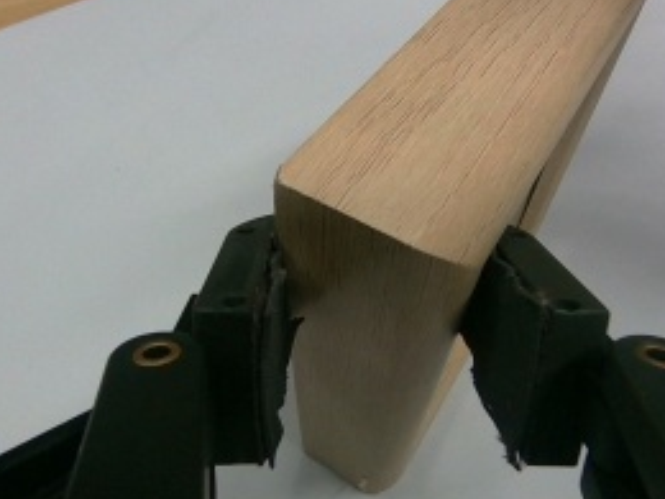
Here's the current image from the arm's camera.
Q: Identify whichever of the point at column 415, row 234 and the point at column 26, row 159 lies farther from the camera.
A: point at column 26, row 159
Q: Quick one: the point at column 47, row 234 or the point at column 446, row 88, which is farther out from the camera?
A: point at column 47, row 234
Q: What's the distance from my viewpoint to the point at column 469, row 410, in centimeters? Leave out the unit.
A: 18.3
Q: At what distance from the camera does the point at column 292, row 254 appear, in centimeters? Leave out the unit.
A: 8.3
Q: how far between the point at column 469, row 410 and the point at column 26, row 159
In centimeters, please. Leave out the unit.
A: 22.0
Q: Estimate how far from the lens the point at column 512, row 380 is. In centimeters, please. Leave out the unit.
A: 7.3
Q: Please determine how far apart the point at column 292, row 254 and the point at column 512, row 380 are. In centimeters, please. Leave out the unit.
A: 3.5
